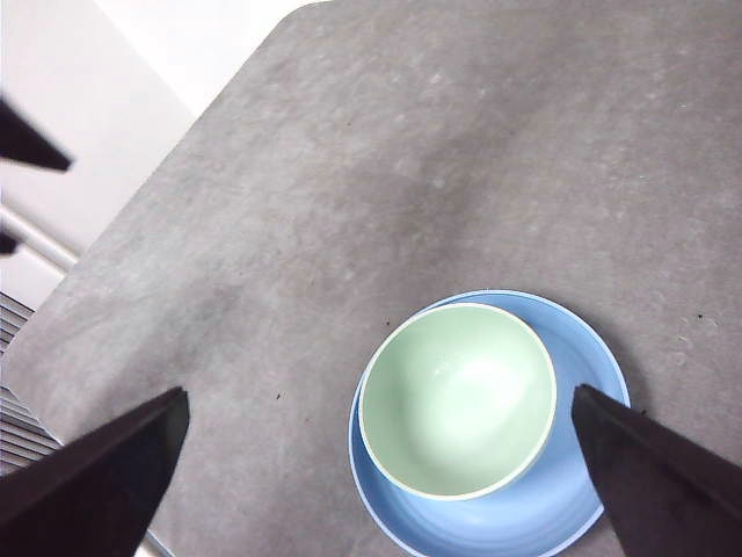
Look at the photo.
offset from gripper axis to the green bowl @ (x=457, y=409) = 58 millimeters to the right, 165 millimeters down
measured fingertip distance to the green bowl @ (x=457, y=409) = 289 millimeters
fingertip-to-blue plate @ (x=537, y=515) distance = 263 millimeters
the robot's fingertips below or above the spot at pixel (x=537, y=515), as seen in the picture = above
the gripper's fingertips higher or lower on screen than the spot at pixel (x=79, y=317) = lower
